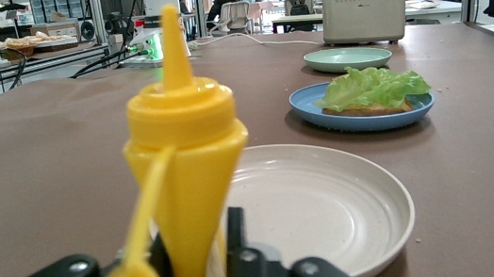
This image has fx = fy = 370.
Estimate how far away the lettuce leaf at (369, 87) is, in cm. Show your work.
Real size ≈ 14.0 cm
Edges: (326, 90), (427, 83)
Size in pixels = √((427 - 326)² + (90 - 83)²) = 101 px
Depth = focal length × real size / size in pixels = 370 × 14.0 / 101 = 51.3 cm
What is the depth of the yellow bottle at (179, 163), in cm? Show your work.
Real size ≈ 3.4 cm
Edges: (125, 157), (233, 169)
Size in pixels = √((233 - 125)² + (169 - 157)²) = 109 px
Depth = focal length × real size / size in pixels = 370 × 3.4 / 109 = 11.5 cm
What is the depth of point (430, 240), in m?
0.258
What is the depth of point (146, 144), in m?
0.110
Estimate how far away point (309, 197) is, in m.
0.319
